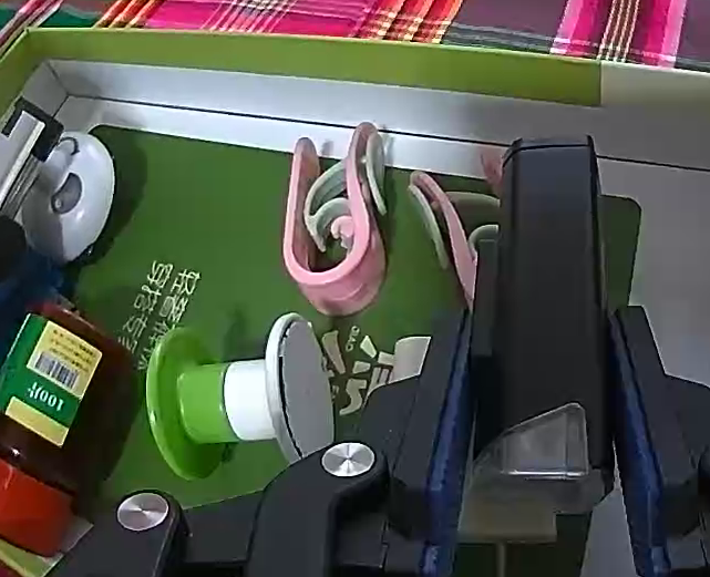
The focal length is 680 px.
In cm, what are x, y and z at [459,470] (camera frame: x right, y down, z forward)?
(1.3, 2.5, 9.1)

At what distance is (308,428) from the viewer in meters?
0.136

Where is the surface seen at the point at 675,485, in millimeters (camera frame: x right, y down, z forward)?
(35, 24, 70)

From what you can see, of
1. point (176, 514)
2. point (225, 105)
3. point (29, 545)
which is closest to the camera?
point (176, 514)

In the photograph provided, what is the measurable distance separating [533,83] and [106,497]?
148 millimetres

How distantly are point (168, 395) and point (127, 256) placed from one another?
7.2 centimetres

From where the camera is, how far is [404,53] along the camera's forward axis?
0.160 m

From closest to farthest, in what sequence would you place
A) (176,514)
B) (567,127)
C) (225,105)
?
1. (176,514)
2. (567,127)
3. (225,105)

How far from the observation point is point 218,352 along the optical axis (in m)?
0.172

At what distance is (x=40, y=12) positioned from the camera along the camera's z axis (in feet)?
0.963

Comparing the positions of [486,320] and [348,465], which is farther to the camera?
[486,320]

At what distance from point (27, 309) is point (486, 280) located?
5.44 inches

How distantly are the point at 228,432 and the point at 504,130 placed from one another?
10.1cm

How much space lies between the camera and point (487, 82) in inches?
6.21

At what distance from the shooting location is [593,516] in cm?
12.9

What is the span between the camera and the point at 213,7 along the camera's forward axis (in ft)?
0.823

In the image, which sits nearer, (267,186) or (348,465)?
(348,465)

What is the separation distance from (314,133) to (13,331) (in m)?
0.108

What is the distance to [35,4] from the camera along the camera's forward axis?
0.300 m

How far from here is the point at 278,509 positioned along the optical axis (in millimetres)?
78

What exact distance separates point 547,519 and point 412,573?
5.1cm

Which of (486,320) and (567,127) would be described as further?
(567,127)

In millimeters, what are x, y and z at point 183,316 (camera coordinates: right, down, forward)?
(-46, 9, 180)
